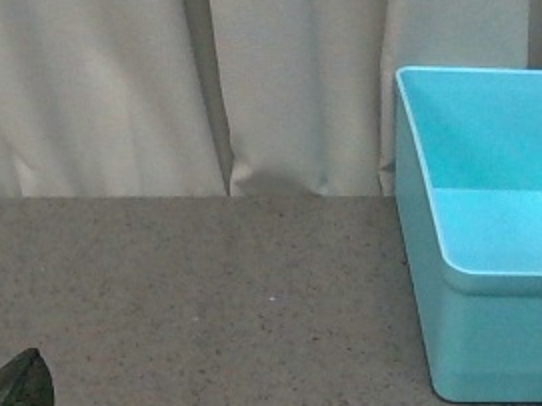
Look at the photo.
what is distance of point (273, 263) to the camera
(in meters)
0.559 m.
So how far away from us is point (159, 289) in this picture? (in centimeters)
53.5 cm.
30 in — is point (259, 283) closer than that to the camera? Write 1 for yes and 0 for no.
1
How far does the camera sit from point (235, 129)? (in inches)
22.9 in.
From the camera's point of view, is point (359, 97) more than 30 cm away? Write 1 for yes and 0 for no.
1
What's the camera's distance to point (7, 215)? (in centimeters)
61.1 cm.
